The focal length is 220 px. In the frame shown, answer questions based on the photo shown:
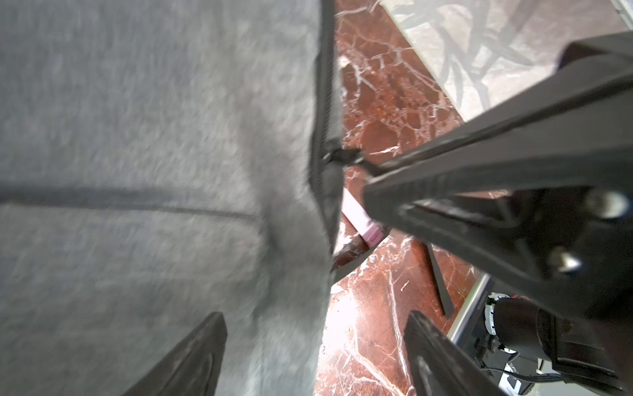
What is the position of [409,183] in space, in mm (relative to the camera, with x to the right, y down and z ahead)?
(33, -4, 77)

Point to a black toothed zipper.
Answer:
[322,102]

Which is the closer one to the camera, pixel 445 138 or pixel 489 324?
pixel 445 138

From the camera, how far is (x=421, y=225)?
85 millimetres

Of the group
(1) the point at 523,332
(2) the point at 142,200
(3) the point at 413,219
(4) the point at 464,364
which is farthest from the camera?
(1) the point at 523,332

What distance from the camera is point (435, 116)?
40.2 centimetres

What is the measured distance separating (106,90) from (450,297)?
39.5cm

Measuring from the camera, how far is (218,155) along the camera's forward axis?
117mm

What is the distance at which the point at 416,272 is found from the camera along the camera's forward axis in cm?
30.2

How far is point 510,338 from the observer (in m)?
0.289

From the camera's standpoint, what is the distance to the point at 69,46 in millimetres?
94

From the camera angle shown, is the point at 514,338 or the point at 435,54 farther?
the point at 435,54

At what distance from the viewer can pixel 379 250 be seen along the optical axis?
0.950 feet

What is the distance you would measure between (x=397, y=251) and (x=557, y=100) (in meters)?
0.257

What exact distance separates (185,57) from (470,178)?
12.8cm

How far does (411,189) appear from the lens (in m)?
0.078

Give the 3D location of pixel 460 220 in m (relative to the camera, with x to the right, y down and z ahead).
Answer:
(0.059, 0.009, 0.090)

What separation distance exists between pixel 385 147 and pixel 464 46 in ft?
0.994
